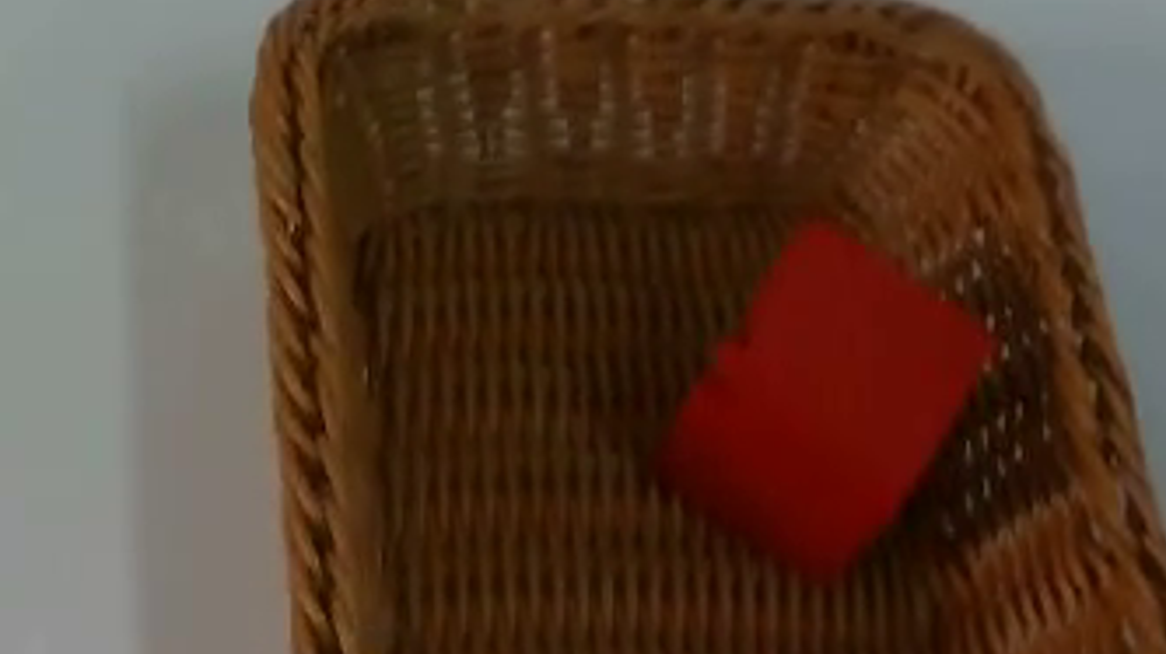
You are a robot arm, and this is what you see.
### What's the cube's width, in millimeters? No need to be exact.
About 48 millimeters

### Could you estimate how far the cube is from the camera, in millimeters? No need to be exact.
About 448 millimeters

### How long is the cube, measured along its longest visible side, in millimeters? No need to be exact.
About 70 millimeters

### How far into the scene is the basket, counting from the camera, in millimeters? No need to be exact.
About 439 millimeters

